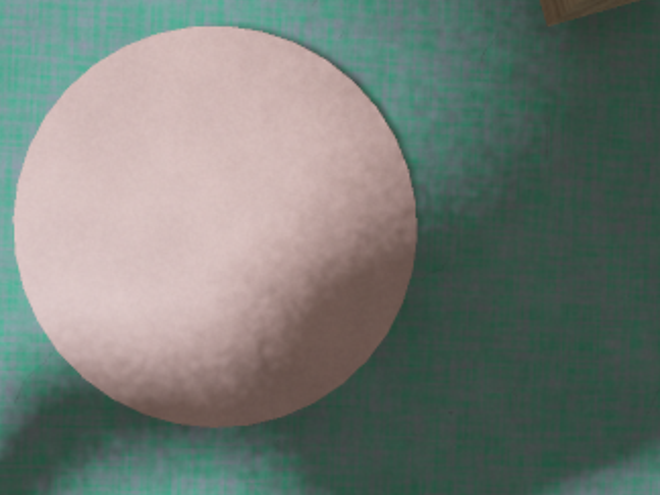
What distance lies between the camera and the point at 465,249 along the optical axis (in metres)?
0.226

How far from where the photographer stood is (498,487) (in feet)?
0.737

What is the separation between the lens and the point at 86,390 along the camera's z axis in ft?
0.697

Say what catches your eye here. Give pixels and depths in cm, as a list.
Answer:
- coaster (214,227): 21.4 cm

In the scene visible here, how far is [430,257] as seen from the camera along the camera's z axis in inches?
8.85

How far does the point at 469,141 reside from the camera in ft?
0.746
